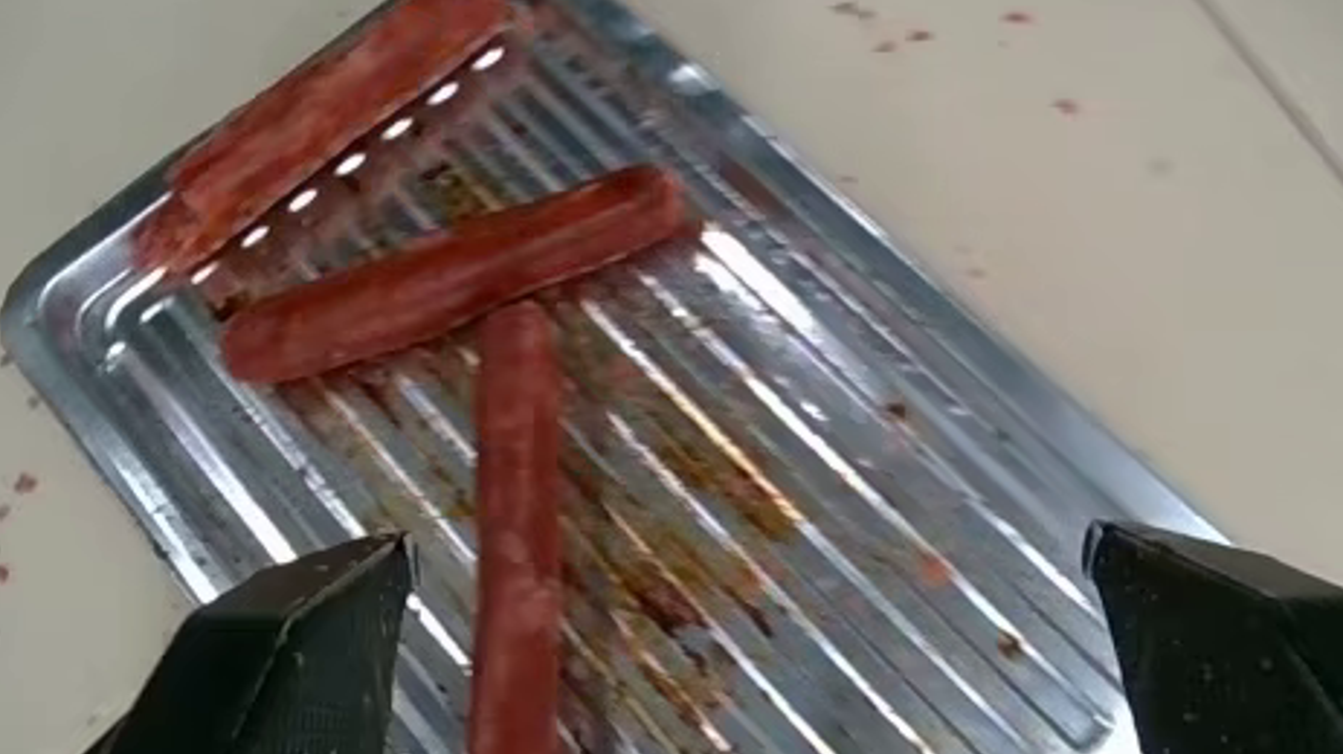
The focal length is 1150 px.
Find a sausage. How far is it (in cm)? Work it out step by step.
Location: (277, 137)
Endpoints: (285, 78), (339, 150)
Apparent size = sqrt((339 - 285)^2 + (150 - 78)^2) = 90 px
True size: about 1.7 cm
Depth = focal length * true size / apparent size = 1150 * 1.7 / 90 = 21.7 cm
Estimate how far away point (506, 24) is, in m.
0.239
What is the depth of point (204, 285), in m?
0.229
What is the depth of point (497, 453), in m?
0.205
